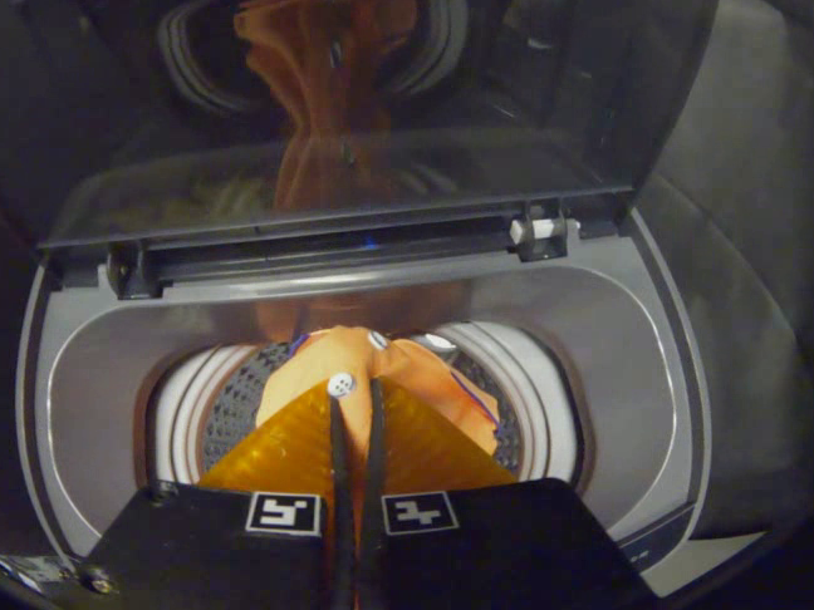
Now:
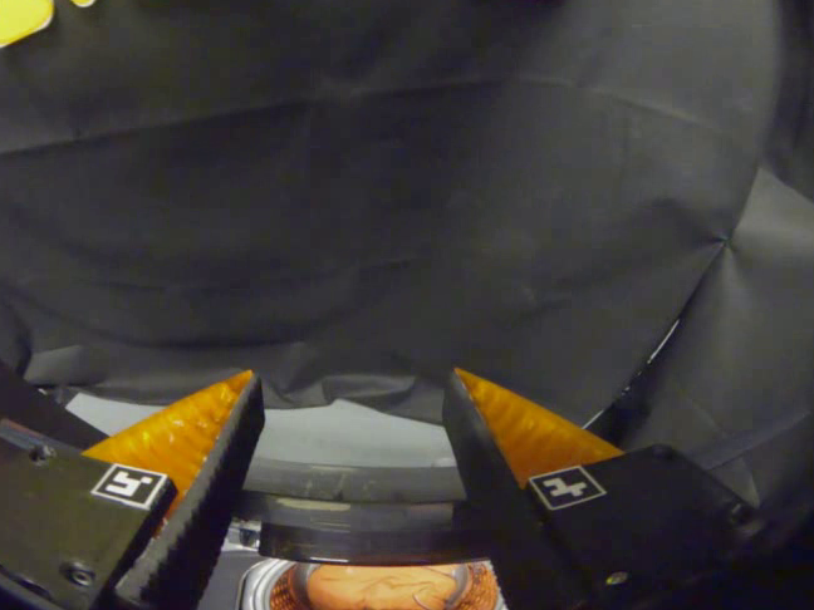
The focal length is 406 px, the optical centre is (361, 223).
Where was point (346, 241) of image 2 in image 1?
hidden
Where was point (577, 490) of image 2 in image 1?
on the gripper
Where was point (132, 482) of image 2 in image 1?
on the gripper
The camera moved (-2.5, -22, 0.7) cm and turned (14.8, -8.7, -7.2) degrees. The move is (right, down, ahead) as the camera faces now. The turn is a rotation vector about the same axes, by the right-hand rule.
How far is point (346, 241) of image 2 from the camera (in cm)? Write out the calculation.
Match in image 1: hidden, so can't triangulate
Depth ≈ 55.4 cm
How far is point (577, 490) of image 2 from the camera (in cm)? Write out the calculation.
Match in image 1: it moves with the camera, so can't triangulate
Depth ≈ 5.9 cm
